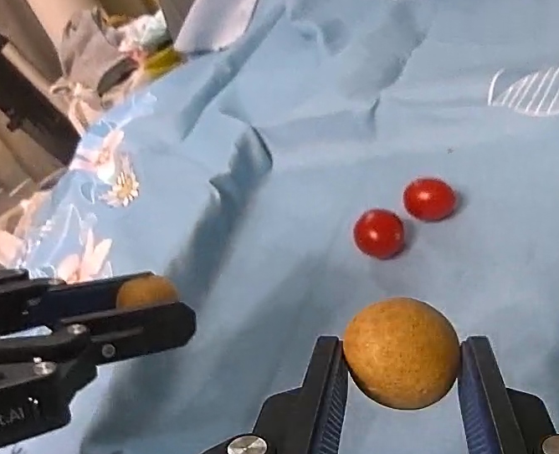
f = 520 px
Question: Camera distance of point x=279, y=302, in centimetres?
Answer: 30.9

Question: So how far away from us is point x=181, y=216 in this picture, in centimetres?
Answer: 39.1

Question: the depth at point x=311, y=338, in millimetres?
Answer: 277

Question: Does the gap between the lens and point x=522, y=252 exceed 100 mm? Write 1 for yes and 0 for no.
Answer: 1

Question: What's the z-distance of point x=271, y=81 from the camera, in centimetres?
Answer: 52.2

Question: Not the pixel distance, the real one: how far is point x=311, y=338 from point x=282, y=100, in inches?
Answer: 10.4

